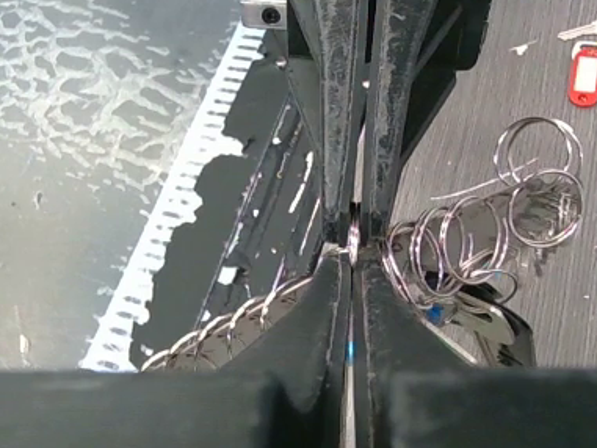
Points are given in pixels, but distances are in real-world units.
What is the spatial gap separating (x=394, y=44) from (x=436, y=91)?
51 millimetres

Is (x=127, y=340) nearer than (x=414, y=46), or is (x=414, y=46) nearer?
(x=414, y=46)

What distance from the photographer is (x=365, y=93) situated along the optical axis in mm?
139

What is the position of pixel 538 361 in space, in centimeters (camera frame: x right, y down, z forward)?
(14.4, 8.2, 35.9)

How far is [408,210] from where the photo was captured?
41.7 cm

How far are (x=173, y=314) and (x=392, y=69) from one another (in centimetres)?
32.0

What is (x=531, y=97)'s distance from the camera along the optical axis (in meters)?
0.431

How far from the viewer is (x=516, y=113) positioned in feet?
1.405

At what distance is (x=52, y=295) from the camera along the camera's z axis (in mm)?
449

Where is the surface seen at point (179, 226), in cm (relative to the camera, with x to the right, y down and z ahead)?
(-8.3, 0.1, 44.9)

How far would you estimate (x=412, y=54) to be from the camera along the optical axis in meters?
0.135

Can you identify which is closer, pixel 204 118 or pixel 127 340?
pixel 127 340

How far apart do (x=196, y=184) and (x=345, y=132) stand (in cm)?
33.4

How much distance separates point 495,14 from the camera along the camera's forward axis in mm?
467

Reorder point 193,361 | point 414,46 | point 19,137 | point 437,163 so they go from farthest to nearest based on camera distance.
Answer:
point 19,137 → point 437,163 → point 193,361 → point 414,46

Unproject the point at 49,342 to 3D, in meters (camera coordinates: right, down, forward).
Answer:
(-0.166, 0.079, 0.435)

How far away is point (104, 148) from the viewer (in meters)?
0.492

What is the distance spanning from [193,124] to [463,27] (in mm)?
331

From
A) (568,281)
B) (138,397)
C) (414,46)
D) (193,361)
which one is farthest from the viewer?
(193,361)

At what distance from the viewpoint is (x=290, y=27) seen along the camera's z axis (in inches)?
7.32

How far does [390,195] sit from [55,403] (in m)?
0.108

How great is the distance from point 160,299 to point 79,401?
0.403m

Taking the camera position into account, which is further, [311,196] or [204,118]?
[204,118]
